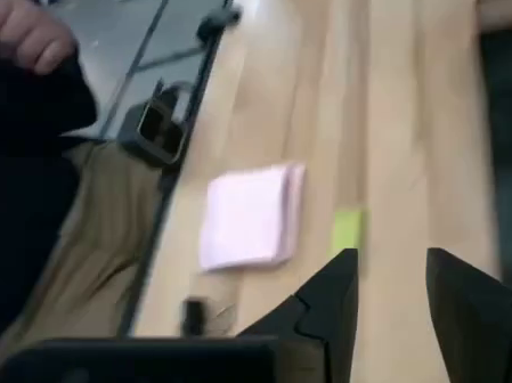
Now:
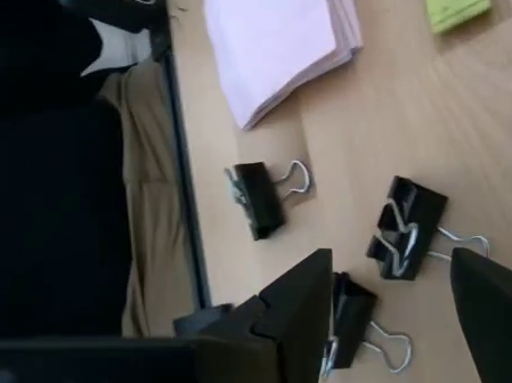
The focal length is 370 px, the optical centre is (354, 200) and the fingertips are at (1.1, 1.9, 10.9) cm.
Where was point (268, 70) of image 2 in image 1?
[233, 246]
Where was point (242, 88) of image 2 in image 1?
[212, 247]
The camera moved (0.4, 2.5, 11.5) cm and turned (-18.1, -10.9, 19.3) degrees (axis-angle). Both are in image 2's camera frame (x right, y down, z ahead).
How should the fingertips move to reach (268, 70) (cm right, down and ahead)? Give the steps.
In image 1: (233, 246)
Lens distortion: small
Without the rotation = (233, 246) rotated by (18.1, 10.9, -19.3) degrees = (308, 155)
Disparity in y = 155 - 70 = 85 px
Pixels from centre = 155 - 200 = -45 px
Depth = (focal length × move down - pixels from centre × move ahead) / disparity = (370 × 2.5 - (-45) × 11.5) / 85 = (925 - (-517.5)) / 85 = 1442.5 / 85 = 17.0 cm
Right of the camera = (x - centre x) × depth / focal length = (268 - 354) × 17.0 / 370 = -4.0 cm
Down from the camera = (y - centre y) × depth / focal length = (70 - 200) × 17.0 / 370 = -6.0 cm
From the fingertips = (right, down, depth) - fingertips = (-4.0, -6.0, 17.0) - (1.1, 1.9, 10.9) = (-5.1, -7.9, 6.1) cm
Between the fingers? no
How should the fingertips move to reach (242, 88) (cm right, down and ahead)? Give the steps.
In image 1: (212, 247)
Lens distortion: small
Without the rotation = (212, 247) rotated by (18.1, 10.9, -19.3) degrees = (291, 162)
Disparity in y = 162 - 88 = 74 px
Pixels from centre = 162 - 200 = -38 px
Depth = (focal length × move down - pixels from centre × move ahead) / disparity = (370 × 2.5 - (-38) × 11.5) / 74 = (925 - (-437)) / 74 = 1362 / 74 = 18.4 cm
Right of the camera = (x - centre x) × depth / focal length = (242 - 354) × 18.4 / 370 = -5.6 cm
Down from the camera = (y - centre y) × depth / focal length = (88 - 200) × 18.4 / 370 = -5.6 cm
From the fingertips = (right, down, depth) - fingertips = (-5.6, -5.6, 18.4) - (1.1, 1.9, 10.9) = (-6.7, -7.5, 7.5) cm
Between the fingers? no
